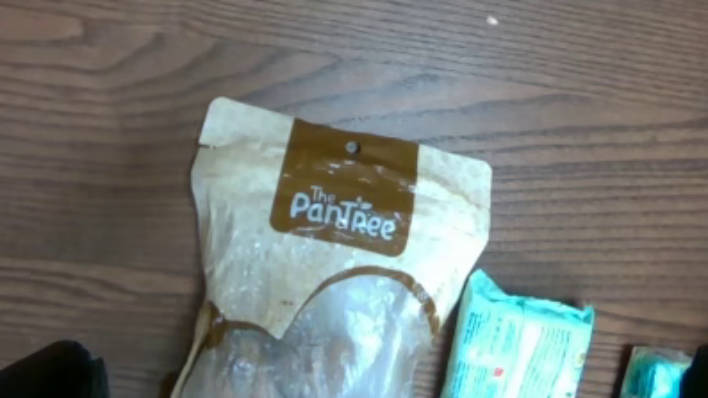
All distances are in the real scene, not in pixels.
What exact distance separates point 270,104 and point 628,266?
230 millimetres

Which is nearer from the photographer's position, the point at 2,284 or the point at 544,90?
the point at 2,284

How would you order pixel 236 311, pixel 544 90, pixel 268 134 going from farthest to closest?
pixel 544 90 > pixel 268 134 > pixel 236 311

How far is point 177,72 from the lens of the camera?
11.82 inches

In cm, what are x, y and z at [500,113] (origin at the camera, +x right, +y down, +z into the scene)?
(8.3, -4.9, 32.5)

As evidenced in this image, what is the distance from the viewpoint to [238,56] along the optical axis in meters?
0.304

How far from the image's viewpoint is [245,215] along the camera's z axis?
28.0cm

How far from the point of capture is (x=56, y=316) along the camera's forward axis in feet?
0.983

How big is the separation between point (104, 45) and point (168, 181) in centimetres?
7.6

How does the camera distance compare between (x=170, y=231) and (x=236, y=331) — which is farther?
(x=170, y=231)

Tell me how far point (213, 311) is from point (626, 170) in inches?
9.69

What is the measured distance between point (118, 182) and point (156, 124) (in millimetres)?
35

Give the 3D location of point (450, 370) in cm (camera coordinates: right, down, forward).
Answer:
(5.1, 9.0, 30.7)

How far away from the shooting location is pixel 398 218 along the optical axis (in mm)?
295

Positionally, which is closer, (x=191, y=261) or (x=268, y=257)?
(x=268, y=257)

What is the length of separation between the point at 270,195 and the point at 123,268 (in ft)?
0.286

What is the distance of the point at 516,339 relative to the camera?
304 mm

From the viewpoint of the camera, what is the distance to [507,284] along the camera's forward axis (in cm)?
33.1

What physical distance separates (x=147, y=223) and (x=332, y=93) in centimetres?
11.8

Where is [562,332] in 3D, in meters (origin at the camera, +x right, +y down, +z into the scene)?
(0.111, 0.071, 0.306)

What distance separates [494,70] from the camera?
32.3cm

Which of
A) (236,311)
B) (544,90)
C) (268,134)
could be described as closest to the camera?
(236,311)

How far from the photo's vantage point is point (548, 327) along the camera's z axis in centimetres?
30.4
